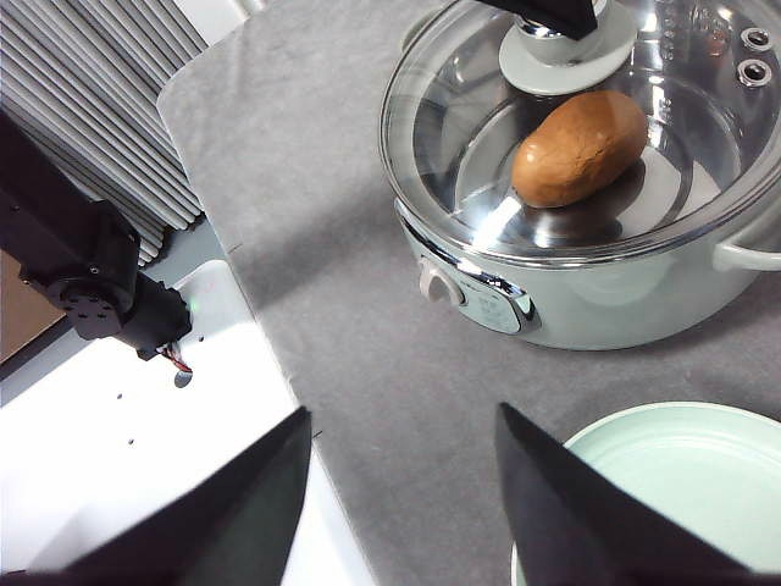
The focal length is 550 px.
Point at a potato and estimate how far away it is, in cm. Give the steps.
Position in the image: (590, 139)
Edge pixels: (546, 118), (610, 182)
Apparent size = √((610 - 546)² + (182 - 118)²) = 91 px
Real size ≈ 6.0 cm
Distance from the camera = focal length · real size / apparent size = 550 · 6.0 / 91 = 36.3 cm
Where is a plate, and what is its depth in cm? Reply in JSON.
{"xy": [701, 463], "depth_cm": 32.8}
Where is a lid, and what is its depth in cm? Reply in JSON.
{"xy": [454, 125], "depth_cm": 41.7}
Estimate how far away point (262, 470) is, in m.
0.093
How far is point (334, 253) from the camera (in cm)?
50.6
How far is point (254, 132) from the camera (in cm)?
62.2
